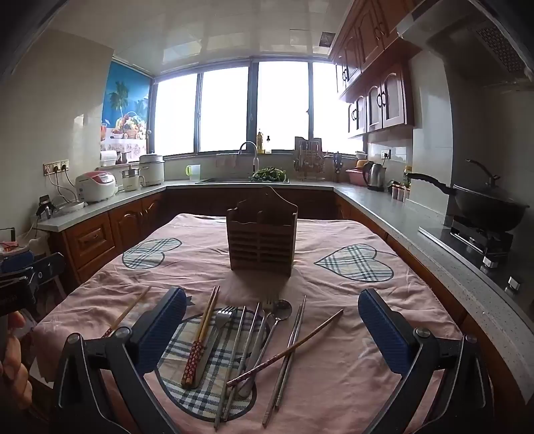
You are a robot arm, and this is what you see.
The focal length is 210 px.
> Please tell me whether the sink faucet or the lighter chopstick near (293, 347) is farther from the camera.
sink faucet
> For my depth test, please say which of the slatted wooden utensil holder and the spoon is the farther object.
slatted wooden utensil holder
> The slatted wooden utensil holder — how wide is it in reality in mm? A rough figure will do.
149
